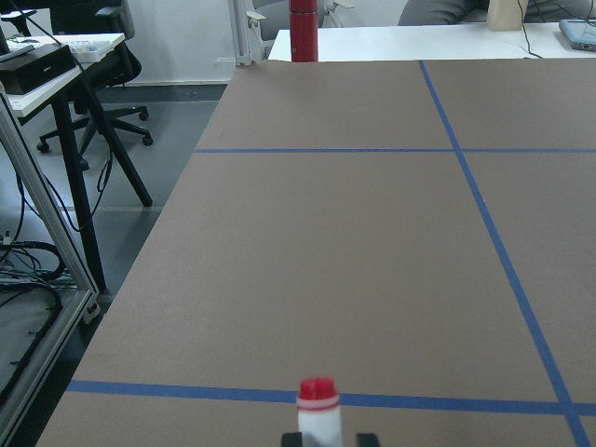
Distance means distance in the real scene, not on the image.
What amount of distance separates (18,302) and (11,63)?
0.778m

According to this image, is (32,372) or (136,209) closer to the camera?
(32,372)

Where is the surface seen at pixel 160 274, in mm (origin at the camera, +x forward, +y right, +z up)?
(469, -149, -53)

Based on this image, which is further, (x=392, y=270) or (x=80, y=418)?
(x=392, y=270)

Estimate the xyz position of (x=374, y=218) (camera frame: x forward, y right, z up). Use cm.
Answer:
(52.3, 9.3, 0.8)

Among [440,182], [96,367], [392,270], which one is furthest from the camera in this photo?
[440,182]

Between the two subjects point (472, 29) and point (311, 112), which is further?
point (472, 29)

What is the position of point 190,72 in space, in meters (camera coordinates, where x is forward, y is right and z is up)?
(2.867, -0.714, 1.016)

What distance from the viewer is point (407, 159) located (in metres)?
0.621

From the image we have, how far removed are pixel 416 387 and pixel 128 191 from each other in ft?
6.628

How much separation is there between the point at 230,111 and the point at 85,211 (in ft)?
3.222

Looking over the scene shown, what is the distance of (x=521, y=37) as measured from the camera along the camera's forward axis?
134.2cm

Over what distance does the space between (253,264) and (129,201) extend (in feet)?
5.785

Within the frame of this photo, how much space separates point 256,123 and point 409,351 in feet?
1.581

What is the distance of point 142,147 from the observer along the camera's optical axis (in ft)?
8.078

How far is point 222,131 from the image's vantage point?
2.342 ft

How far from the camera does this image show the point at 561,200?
533 millimetres

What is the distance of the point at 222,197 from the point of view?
0.571m

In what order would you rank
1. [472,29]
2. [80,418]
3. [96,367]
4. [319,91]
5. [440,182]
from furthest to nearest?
1. [472,29]
2. [319,91]
3. [440,182]
4. [96,367]
5. [80,418]

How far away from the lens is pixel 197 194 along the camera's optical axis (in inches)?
22.88

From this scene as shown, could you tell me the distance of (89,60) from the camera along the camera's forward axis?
138.8cm

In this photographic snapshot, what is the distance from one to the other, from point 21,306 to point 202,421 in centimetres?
140.9

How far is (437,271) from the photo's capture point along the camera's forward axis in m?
0.451
